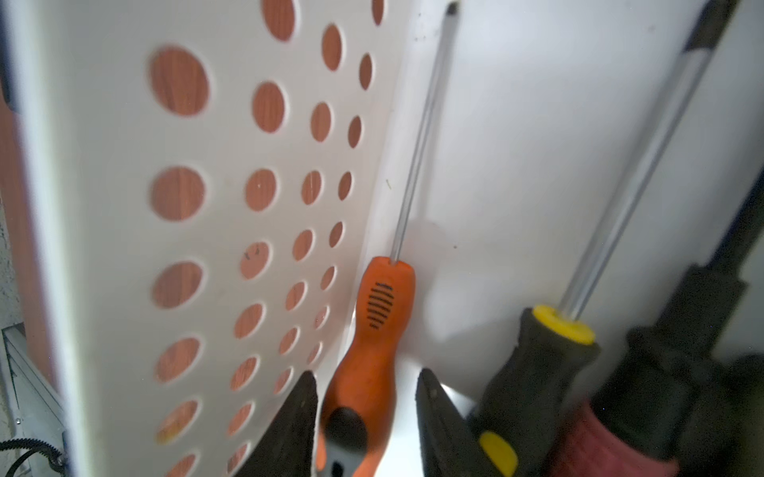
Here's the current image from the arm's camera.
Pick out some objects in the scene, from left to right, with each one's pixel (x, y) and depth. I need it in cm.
1. orange screwdriver: [355, 421], 8.8 cm
2. black and yellow screwdriver: [514, 421], 7.4 cm

